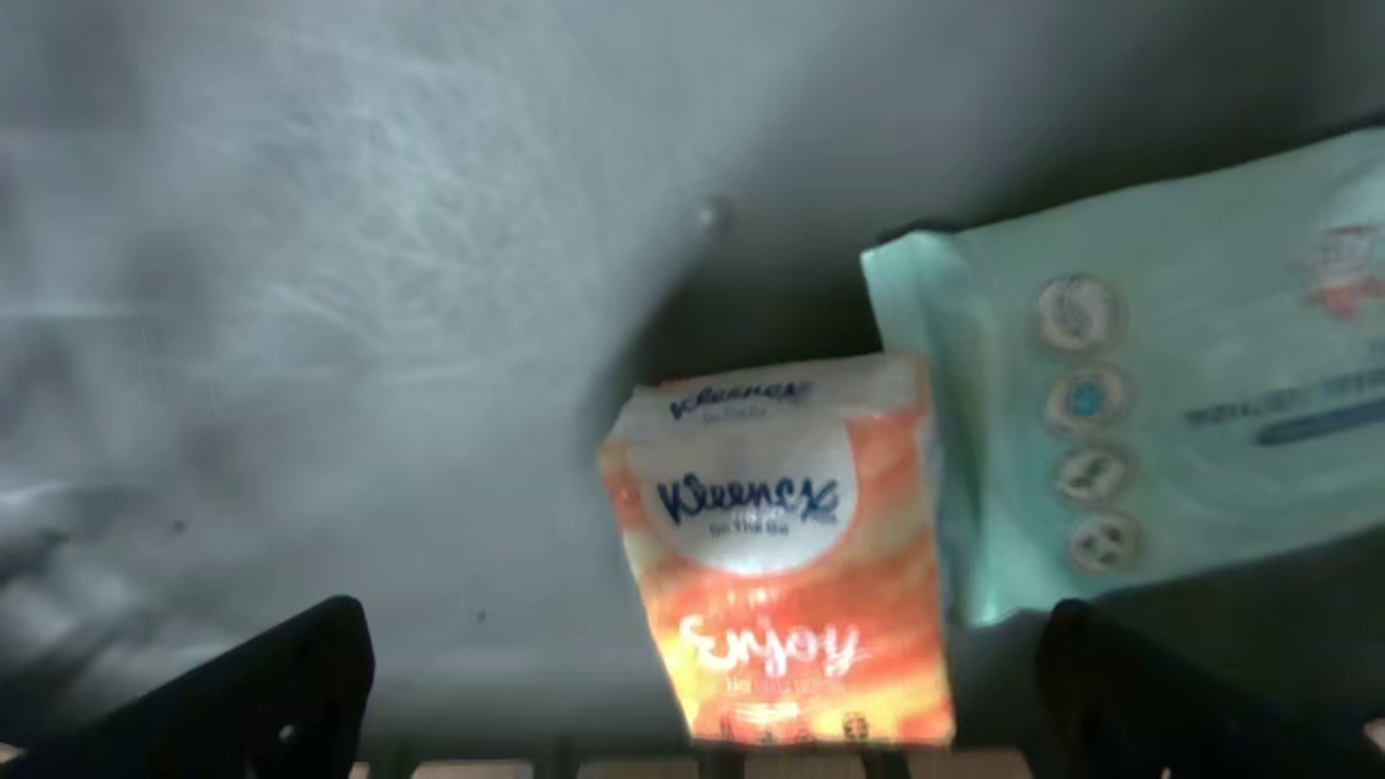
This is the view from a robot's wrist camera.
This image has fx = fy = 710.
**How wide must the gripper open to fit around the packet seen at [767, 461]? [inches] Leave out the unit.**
2.0

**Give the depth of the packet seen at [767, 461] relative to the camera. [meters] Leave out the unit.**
0.112

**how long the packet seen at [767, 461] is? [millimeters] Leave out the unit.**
71

